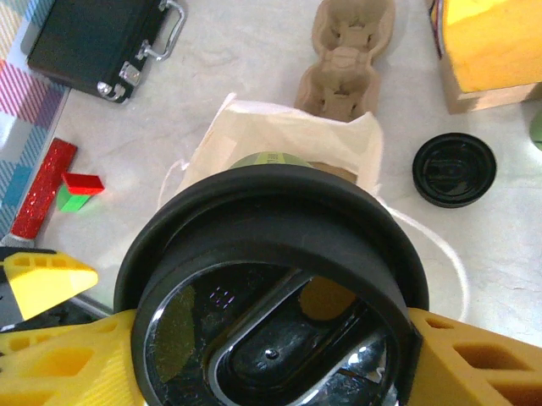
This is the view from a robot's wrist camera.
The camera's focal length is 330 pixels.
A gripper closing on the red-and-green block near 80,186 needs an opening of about 0.059 m.
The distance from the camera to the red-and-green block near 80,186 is 0.548 m.
